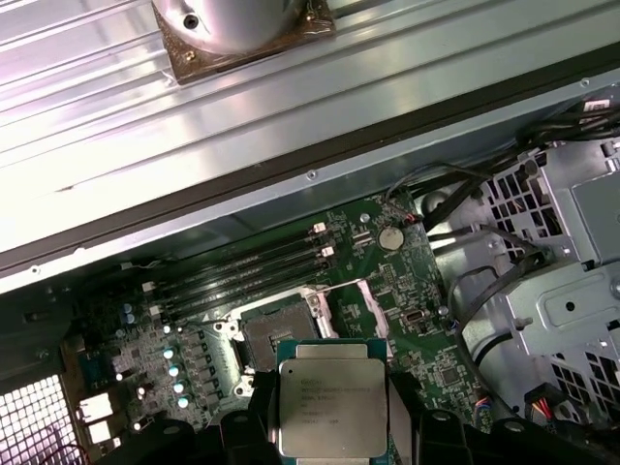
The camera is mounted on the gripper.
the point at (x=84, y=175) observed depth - 36 cm
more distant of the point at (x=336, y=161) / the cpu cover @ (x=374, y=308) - The cpu cover @ (x=374, y=308)
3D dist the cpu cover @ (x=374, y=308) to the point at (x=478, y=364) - 10 cm
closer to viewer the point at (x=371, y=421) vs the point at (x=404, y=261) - The point at (x=371, y=421)
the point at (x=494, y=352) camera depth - 33 cm
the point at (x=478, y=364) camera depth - 32 cm
